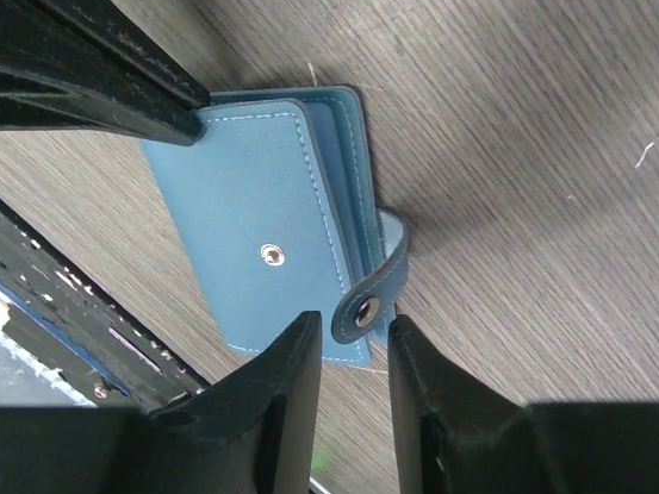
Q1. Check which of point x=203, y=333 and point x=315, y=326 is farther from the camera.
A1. That's point x=203, y=333.

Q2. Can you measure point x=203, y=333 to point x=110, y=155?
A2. That's roughly 9.8 cm.

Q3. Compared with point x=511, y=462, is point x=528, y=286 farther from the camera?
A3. yes

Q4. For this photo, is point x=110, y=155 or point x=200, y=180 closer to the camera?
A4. Point x=200, y=180 is closer to the camera.

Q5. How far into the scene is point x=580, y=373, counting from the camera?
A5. I'd estimate 18.3 cm.

